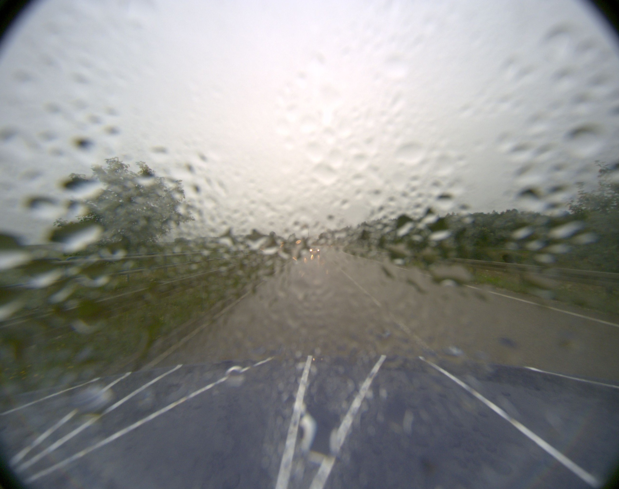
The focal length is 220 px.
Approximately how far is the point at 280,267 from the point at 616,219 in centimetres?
1461

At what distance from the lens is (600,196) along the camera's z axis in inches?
338

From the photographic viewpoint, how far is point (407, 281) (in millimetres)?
9074

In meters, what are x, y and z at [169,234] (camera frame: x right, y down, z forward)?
(-8.11, -0.72, 12.49)

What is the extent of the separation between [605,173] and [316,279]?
36.4 ft

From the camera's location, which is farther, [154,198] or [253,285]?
[154,198]

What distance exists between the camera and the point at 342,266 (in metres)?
15.9

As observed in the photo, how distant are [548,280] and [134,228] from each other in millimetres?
15857

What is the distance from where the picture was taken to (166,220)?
1314 cm

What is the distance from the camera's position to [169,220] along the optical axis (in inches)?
501

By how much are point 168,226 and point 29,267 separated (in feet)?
27.8

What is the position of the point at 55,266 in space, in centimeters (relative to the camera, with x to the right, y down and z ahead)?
(-685, 53, 584)

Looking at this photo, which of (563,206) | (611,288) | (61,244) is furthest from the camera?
(61,244)

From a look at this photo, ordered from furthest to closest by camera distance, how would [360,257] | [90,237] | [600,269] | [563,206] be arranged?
1. [360,257]
2. [90,237]
3. [563,206]
4. [600,269]

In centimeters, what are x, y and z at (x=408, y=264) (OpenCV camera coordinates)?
(654, 118, 1460)

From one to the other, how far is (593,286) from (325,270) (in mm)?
10317

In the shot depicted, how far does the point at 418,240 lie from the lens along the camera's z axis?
20.9 meters

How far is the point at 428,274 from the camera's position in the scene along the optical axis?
10.9 meters

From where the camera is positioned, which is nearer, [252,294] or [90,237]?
[252,294]

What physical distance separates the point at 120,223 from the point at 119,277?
2.82 metres

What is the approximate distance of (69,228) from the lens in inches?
392

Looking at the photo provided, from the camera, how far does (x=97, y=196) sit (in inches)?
398

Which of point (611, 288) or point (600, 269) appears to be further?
point (600, 269)
